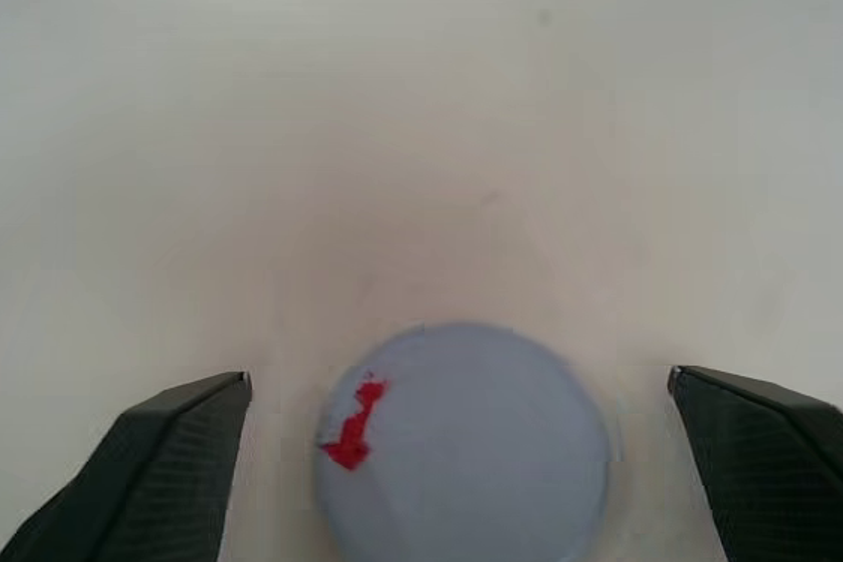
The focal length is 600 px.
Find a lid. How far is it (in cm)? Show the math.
Pixel: (464, 465)
Opposite edges: (314, 469), (608, 469)
Size in pixels = 608 - 314 = 294 px
Real size ≈ 4.7 cm
Distance = focal length · real size / size in pixels = 600 · 4.7 / 294 = 9.6 cm
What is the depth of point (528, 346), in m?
0.11
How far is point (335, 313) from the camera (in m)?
0.12
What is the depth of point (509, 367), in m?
0.10
